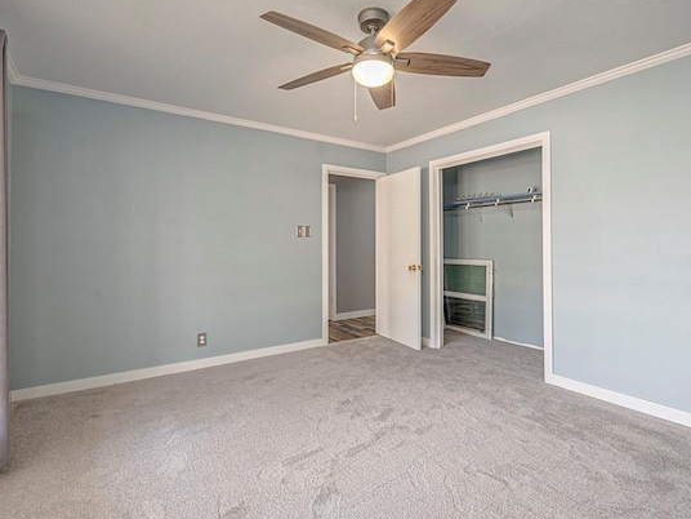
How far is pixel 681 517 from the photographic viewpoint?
156 cm

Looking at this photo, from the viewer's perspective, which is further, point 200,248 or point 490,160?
point 490,160

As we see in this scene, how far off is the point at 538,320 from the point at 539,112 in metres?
2.30

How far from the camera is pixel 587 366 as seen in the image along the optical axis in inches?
113

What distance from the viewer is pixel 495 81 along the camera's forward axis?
2.84 meters

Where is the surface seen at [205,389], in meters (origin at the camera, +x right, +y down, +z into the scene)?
(-1.15, 1.07, 3.10)

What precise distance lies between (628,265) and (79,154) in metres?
4.39

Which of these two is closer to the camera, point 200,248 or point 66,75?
point 66,75

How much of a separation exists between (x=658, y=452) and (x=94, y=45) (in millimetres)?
4228

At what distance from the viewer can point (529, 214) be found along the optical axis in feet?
14.0

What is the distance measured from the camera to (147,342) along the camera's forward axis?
3.40 metres

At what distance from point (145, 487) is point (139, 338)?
177 centimetres

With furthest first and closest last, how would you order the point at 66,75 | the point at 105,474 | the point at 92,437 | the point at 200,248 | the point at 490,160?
the point at 490,160, the point at 200,248, the point at 66,75, the point at 92,437, the point at 105,474

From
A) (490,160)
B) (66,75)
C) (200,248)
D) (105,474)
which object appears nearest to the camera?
(105,474)

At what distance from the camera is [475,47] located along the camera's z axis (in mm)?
2346

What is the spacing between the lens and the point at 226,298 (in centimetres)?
377

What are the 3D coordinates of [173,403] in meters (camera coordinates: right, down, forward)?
(-1.29, 1.08, 2.83)

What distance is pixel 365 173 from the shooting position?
4696mm

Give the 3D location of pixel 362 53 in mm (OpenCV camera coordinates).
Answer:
(91, -1040, 1870)

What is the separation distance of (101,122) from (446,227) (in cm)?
413

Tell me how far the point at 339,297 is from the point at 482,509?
4.66 metres

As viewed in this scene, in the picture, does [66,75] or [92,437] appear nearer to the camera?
[92,437]

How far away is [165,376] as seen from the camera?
11.2 ft
